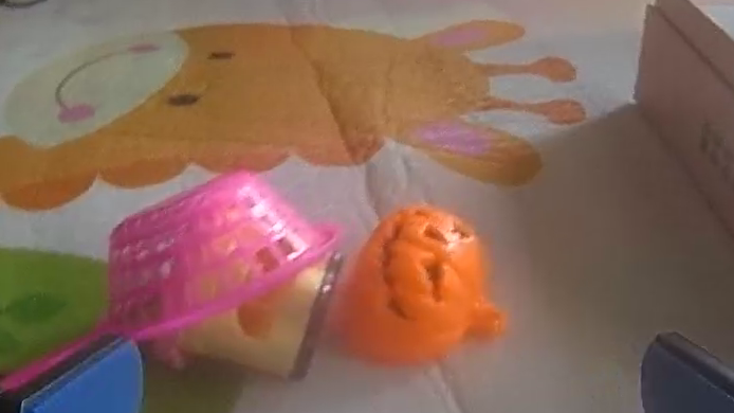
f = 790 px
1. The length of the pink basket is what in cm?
Approx. 6.0 centimeters.
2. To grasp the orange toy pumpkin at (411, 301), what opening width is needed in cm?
Approx. 5.1 centimeters.
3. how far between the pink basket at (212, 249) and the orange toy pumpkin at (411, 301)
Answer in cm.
Approx. 6.3 centimeters.
